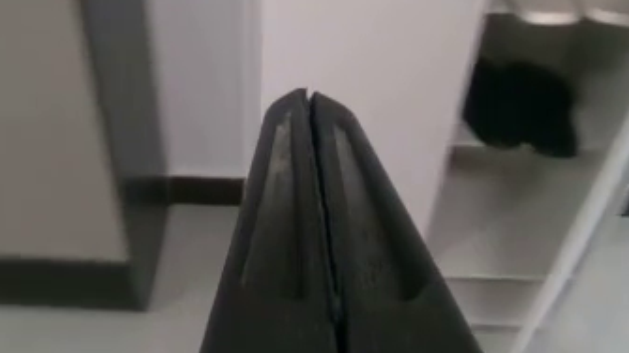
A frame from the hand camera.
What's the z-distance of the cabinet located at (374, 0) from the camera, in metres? 0.629 m
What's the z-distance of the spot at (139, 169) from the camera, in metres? 0.903 m
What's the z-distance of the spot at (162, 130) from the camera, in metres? 1.057 m
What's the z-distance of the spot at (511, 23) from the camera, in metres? 0.935 m
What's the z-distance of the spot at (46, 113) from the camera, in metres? 0.711 m
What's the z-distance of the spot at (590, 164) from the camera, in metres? 0.894 m
